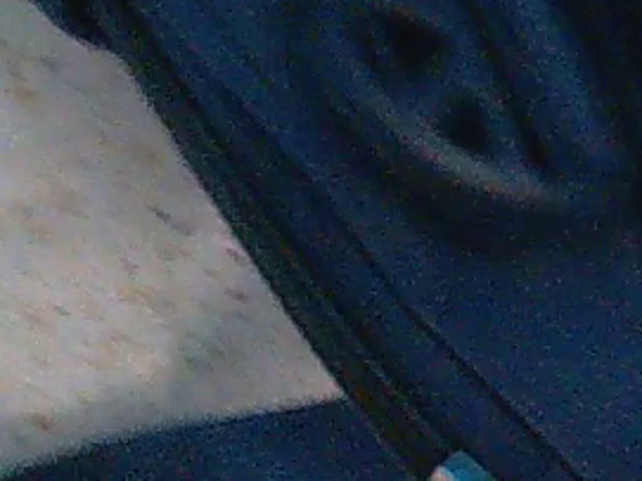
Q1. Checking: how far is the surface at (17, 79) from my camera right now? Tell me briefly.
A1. 15 cm or so.

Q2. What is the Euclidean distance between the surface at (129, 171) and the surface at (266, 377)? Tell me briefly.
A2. Just about 4 cm.

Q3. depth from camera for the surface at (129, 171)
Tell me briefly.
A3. 16 cm, roughly.

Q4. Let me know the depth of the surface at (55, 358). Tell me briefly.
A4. Depth: 15 cm.

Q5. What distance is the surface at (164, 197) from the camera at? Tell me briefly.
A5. Its depth is about 16 cm.

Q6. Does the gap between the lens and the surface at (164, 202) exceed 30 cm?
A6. no

